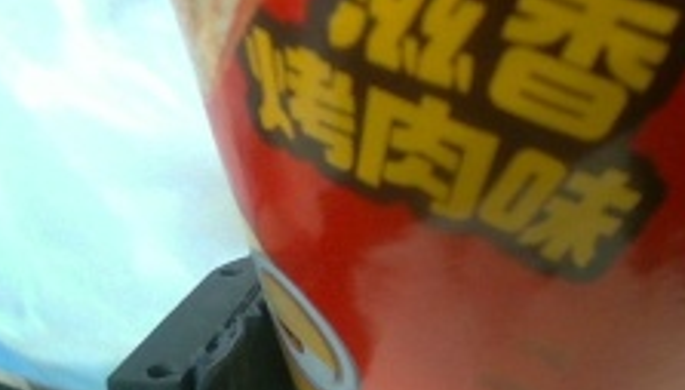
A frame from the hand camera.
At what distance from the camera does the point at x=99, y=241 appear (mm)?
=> The depth is 206mm.
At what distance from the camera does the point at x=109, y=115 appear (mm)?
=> The depth is 187mm.
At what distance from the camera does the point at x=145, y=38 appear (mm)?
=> The depth is 177mm.
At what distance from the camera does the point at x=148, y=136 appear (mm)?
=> The depth is 188mm.
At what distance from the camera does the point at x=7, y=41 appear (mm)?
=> The depth is 184mm.
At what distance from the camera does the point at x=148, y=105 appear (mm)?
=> The depth is 185mm.
